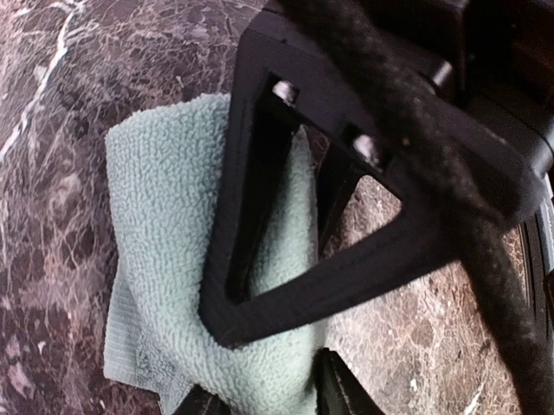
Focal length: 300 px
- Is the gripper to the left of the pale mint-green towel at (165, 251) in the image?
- no
